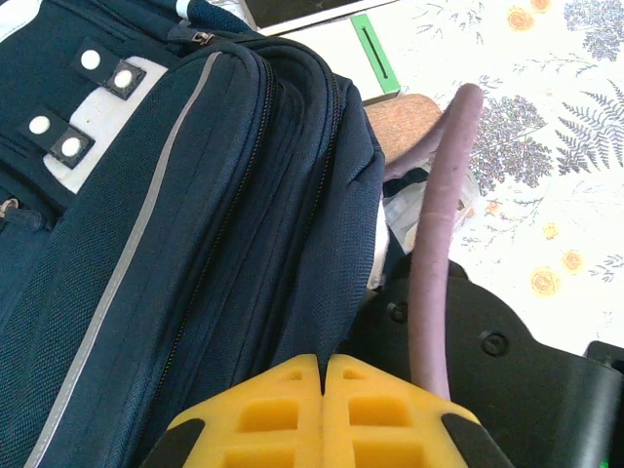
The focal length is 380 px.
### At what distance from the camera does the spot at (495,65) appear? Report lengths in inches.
Its depth is about 16.6 in.

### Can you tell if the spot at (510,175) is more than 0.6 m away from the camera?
Nope.

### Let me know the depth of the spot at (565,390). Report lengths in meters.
About 0.087 m.

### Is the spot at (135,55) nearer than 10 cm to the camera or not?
Nope.

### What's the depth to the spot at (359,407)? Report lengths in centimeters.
Close to 7.2 cm.

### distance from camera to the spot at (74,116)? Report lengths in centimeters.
Close to 28.3 cm.

